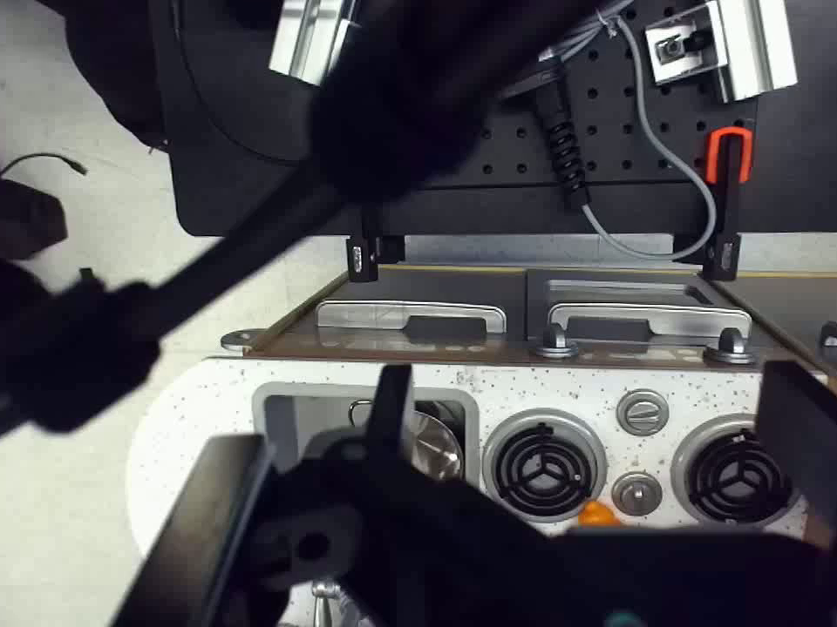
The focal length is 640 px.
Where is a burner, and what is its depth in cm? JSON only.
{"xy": [544, 455], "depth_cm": 69.0}
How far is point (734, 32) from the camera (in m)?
0.44
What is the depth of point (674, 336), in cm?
76.5
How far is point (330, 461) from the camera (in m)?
0.11
